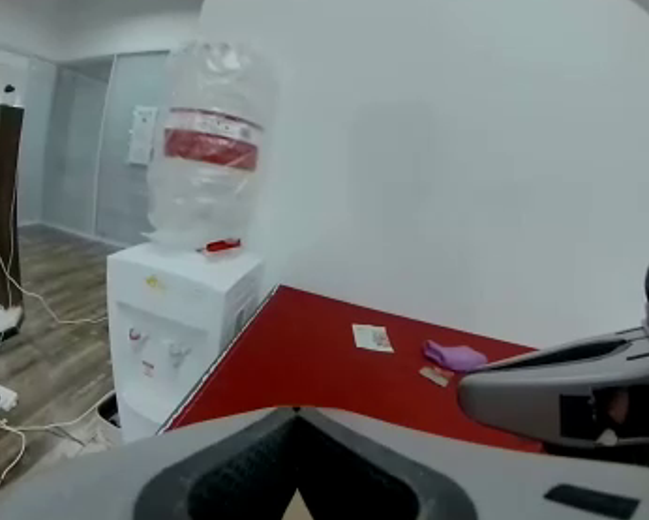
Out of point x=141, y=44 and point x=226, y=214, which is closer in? The closer one is point x=226, y=214.
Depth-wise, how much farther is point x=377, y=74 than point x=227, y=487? Around 65.3 centimeters deeper.
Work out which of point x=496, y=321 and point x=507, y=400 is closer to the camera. Point x=507, y=400 is the nearer one.
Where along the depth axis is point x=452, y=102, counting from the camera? It's about 71.2 centimeters away.
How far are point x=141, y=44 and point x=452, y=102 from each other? 394.1 centimeters or so.
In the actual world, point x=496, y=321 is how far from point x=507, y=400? Close to 83.6 centimeters.
